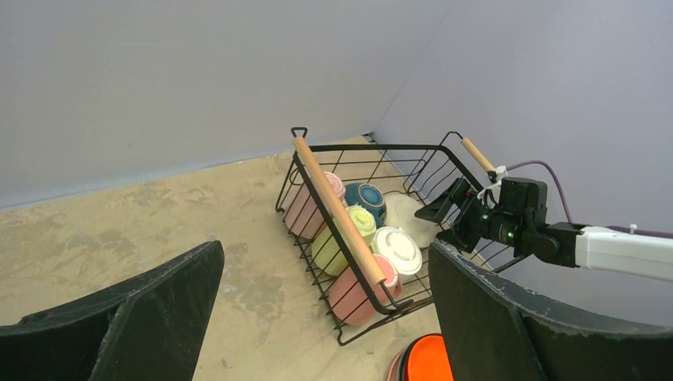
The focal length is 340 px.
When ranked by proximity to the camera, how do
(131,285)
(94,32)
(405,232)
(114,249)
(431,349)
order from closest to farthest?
(131,285)
(94,32)
(114,249)
(431,349)
(405,232)

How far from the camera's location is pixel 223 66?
1.766ft

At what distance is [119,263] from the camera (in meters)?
0.480

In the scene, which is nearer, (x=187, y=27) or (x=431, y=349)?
(x=187, y=27)

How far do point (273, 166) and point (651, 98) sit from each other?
0.732 meters

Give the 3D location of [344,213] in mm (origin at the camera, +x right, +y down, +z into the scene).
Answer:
(4, 29, 452)

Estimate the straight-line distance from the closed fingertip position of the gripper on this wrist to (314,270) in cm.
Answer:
48.5

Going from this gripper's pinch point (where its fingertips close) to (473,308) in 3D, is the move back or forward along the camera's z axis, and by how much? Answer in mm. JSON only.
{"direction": "back", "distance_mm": 52}

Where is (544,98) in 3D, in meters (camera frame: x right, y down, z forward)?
(0.437, -0.200, 0.730)

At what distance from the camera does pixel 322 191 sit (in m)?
0.475

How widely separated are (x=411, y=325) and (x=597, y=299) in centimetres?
45.9

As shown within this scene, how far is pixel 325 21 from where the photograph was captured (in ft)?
1.975

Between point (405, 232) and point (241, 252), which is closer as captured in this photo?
point (241, 252)

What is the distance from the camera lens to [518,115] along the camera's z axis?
0.774 metres

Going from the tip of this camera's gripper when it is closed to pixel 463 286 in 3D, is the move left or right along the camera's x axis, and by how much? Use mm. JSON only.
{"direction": "right", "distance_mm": 45}

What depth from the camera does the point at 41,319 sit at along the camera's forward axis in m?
0.073

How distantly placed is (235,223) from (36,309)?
0.929 ft

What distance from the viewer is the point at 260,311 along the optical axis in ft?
1.719

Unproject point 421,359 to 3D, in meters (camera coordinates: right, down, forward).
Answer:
(0.130, 0.269, 0.547)

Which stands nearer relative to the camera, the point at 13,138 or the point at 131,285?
the point at 131,285

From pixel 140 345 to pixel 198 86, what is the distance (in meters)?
0.524

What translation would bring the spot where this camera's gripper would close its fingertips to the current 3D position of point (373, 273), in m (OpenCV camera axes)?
(0.046, 0.073, 0.261)

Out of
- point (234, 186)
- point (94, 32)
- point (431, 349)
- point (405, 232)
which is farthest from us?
point (405, 232)

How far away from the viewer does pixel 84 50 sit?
1.311 ft

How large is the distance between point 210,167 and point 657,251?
2.359 ft

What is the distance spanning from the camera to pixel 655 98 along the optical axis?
0.611 m

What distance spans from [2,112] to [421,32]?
0.775m
